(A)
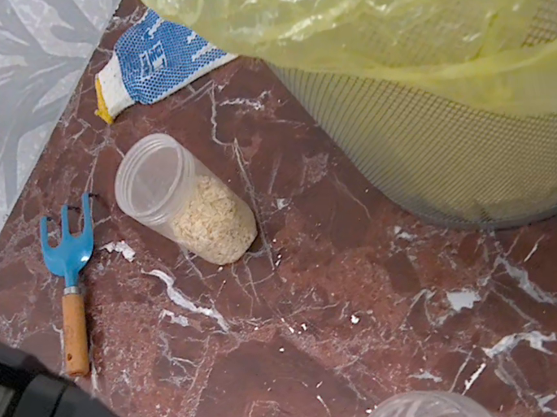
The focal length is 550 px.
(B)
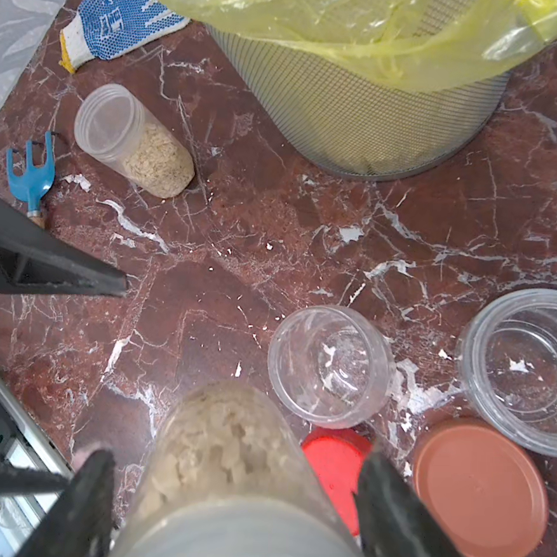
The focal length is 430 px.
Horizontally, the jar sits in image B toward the left.
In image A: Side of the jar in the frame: left.
